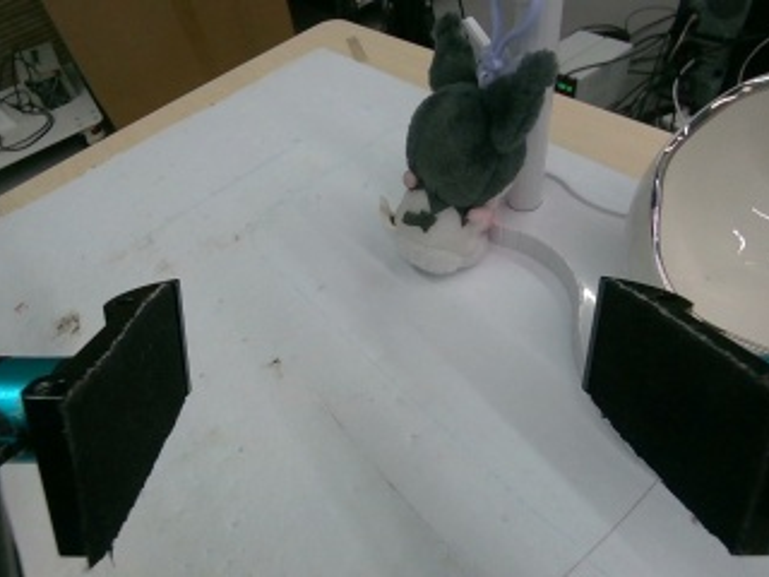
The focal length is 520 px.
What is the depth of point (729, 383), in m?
0.069
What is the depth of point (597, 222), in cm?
28.9
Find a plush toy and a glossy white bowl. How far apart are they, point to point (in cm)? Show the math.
Plush toy: pixel (474, 119), depth ≈ 24.1 cm
Glossy white bowl: pixel (736, 205), depth ≈ 22.8 cm
Difference in the image plane ≈ 12.0 cm
Depth difference = 24.1 − 22.8 = 1.3 cm
Straight-line distance = √(difference in the image plane² + depth difference²) = √(12.0² + 1.3²) = 12.1 cm
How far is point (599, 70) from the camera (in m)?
1.206
